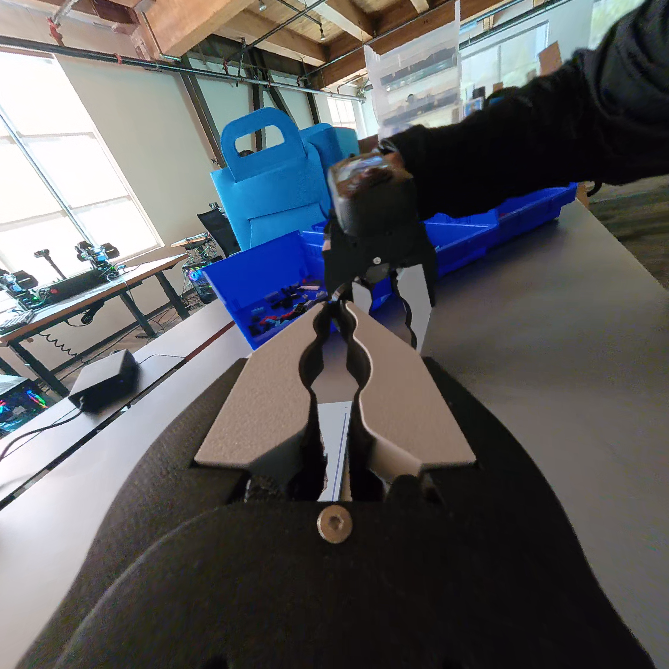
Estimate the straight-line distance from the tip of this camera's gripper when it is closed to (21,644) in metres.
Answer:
0.285

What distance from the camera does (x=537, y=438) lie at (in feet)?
0.649

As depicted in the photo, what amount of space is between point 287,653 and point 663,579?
19.4cm

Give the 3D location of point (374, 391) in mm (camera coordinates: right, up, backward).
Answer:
(12, -17, -83)

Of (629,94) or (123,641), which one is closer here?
(123,641)

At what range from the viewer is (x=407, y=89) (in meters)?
1.418

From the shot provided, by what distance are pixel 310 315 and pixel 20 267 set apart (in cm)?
417.2

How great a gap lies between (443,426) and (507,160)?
30.8 cm

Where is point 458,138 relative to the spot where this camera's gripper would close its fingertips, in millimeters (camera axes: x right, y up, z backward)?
(116, 168, -112)

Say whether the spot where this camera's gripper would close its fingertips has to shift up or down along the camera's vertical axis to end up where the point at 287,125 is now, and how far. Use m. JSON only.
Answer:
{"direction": "up", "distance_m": 0.390}

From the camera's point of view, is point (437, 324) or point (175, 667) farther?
point (437, 324)

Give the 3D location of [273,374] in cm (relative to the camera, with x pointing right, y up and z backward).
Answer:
(-1.9, -1.3, -8.9)

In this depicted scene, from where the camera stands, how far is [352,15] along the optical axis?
4877 millimetres

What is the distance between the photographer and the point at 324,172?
593 mm

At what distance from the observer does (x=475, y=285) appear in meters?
0.410

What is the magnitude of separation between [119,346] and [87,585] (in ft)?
12.648

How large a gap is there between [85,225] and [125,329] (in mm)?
1259

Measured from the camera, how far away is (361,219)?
0.497 feet

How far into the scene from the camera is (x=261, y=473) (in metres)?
0.064

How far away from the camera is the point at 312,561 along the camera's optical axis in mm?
46

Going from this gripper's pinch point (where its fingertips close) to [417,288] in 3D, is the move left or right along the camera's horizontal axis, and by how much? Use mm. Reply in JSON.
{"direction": "right", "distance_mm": 73}

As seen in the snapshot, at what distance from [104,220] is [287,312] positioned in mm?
4222

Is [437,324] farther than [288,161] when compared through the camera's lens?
No

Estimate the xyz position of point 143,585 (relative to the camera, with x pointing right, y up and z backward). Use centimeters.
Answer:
(-2.9, -3.9, -4.3)

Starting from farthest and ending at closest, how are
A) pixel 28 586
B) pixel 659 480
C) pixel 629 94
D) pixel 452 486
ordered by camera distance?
1. pixel 629 94
2. pixel 28 586
3. pixel 659 480
4. pixel 452 486

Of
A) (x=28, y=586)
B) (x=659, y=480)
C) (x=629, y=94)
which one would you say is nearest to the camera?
(x=659, y=480)

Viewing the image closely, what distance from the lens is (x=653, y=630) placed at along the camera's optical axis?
118mm
